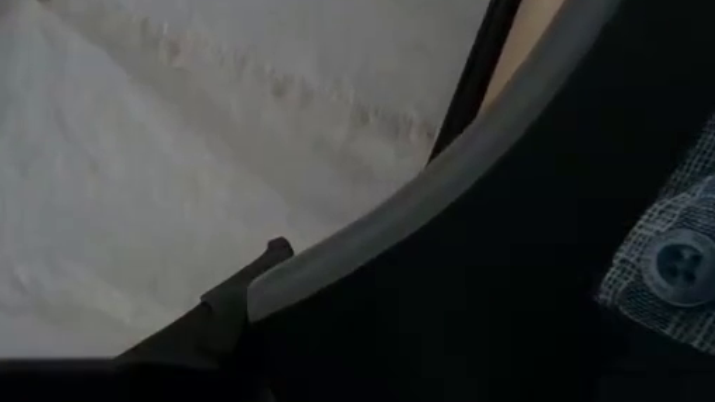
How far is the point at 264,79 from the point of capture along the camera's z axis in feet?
1.35

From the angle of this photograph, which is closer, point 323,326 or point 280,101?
point 323,326

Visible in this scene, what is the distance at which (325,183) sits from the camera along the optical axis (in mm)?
462

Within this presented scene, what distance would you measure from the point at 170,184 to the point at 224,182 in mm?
46

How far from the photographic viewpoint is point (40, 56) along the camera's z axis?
0.31 m

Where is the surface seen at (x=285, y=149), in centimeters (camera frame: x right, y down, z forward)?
(-6.9, -4.9, 43.4)

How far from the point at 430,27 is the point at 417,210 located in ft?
1.52

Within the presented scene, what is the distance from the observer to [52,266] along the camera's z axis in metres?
0.34

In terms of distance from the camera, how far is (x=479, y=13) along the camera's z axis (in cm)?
50.5

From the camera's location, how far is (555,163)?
0.06 m

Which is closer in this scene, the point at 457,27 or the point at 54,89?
the point at 54,89

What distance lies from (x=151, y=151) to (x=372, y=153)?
0.22m

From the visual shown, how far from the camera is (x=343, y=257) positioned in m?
0.07

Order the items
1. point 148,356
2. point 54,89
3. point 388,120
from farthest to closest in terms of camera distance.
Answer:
point 388,120 > point 54,89 > point 148,356

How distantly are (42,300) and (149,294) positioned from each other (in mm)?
77

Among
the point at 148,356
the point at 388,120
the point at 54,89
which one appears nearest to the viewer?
the point at 148,356

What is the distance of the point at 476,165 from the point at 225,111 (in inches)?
14.50

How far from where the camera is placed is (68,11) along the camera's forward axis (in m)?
0.32

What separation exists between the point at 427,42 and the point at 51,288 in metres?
0.42

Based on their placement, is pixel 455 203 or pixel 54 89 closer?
pixel 455 203

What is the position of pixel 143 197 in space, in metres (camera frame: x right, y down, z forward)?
(-0.177, -0.003, 0.367)

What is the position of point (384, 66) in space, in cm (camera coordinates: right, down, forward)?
(2.7, -14.0, 47.2)

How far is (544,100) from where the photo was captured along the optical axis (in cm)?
5.6
